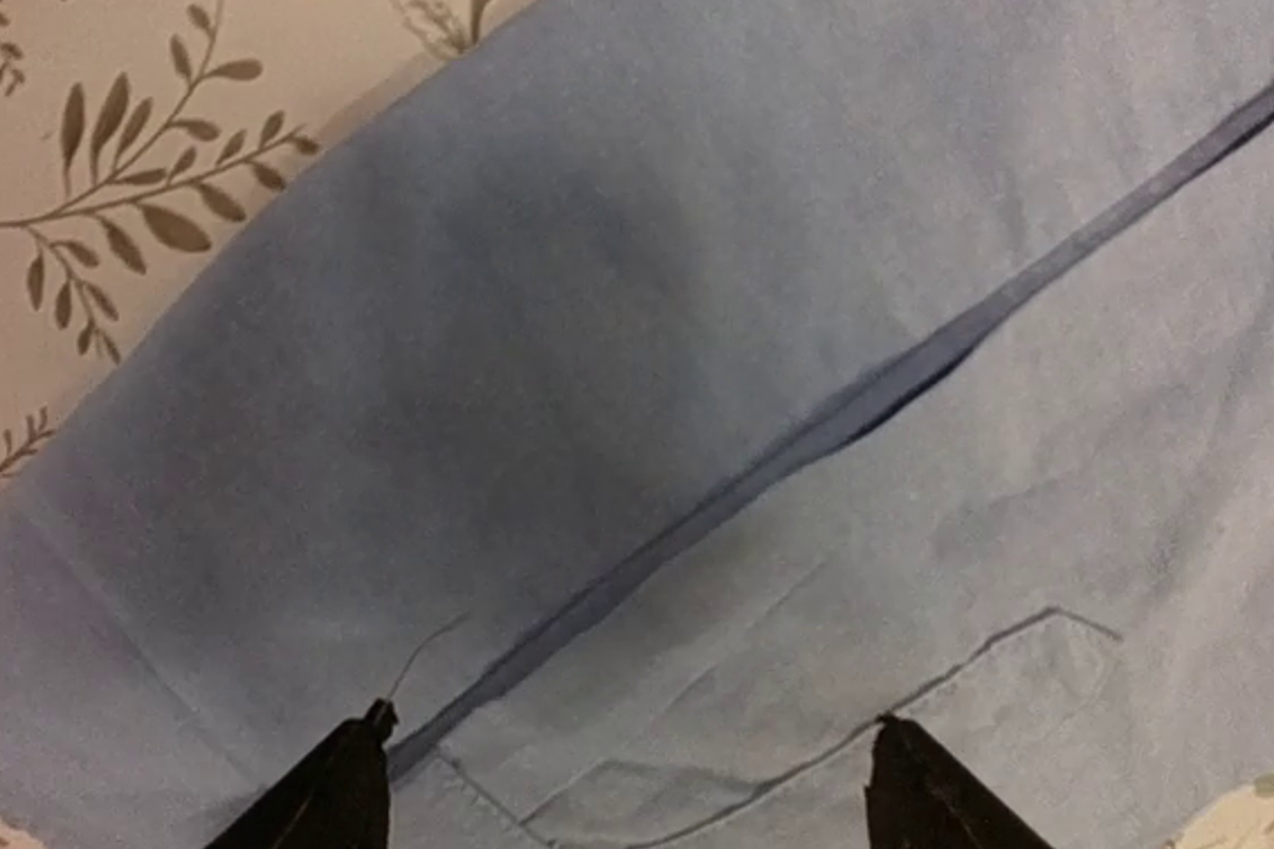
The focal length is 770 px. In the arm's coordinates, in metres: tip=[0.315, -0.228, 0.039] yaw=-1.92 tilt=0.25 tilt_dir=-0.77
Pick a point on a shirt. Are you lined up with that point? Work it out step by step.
Shirt: pixel (812, 250)
Spot straight below the gripper: (607, 639)
Error right in the picture ≈ 0.033 m
Error up in the picture ≈ 0.064 m
Picture right, in the arm's axes = (cos(yaw), sin(yaw)) = (cos(-1.92), sin(-1.92)) = (-0.342, -0.940)
Picture up, in the arm's axes = (-sin(yaw), cos(yaw)) = (0.940, -0.342)
Move = error right * picture right + error up * picture up = 0.033 * (-0.342, -0.940) + 0.064 * (0.940, -0.342) = (0.049, -0.053) m
Goal = tip + move = (0.315, -0.228) + (0.049, -0.053) = (0.364, -0.281) m
Length of the move = sqrt(0.049^2 + (-0.053)^2) = 0.072 m
Lined up (within 0.02 m)? 0.072 >= 0.02, so no
